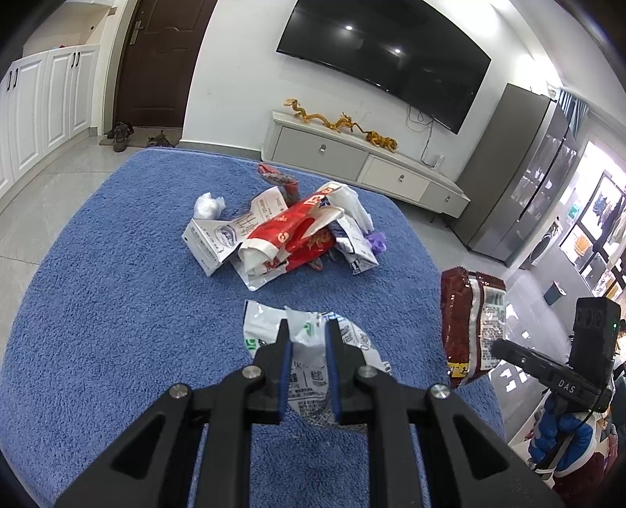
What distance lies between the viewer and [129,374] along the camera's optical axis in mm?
137

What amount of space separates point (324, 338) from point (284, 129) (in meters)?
1.356

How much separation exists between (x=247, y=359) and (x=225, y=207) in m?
0.224

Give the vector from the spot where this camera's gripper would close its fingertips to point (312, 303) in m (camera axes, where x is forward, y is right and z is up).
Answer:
(0.128, 0.004, -0.009)

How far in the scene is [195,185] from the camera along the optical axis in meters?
0.340

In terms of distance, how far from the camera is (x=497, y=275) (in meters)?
1.799

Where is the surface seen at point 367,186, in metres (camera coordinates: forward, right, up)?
(1.592, 0.408, 0.539)

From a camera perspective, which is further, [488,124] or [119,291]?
[488,124]

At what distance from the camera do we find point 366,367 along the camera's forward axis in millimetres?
82

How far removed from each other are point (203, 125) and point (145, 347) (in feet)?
5.486

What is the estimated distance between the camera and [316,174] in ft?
4.798

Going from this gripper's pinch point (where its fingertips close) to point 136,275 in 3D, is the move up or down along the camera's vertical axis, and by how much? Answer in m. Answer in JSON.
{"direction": "up", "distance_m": 0.022}

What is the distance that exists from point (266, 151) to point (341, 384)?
58.09 inches

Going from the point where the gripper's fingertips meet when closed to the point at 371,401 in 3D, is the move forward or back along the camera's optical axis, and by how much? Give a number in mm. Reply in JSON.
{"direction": "back", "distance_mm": 62}

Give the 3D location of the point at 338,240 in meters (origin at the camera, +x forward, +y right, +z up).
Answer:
(0.274, 0.033, 0.026)

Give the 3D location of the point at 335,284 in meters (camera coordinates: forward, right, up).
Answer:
(0.292, 0.031, -0.026)

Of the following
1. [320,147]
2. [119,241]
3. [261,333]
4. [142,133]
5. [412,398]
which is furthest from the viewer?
[142,133]

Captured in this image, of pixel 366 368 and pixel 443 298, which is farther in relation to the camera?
pixel 443 298

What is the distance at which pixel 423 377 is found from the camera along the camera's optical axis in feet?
0.759

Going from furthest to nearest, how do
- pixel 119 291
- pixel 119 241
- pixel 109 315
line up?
pixel 119 241, pixel 119 291, pixel 109 315

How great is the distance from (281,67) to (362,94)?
22.90 inches

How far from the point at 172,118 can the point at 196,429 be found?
2.451m

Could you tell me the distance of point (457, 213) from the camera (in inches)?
74.69

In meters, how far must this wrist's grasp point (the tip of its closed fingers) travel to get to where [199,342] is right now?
0.114

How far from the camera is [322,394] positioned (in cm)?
10.5

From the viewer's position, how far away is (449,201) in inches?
70.12

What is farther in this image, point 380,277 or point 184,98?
point 184,98
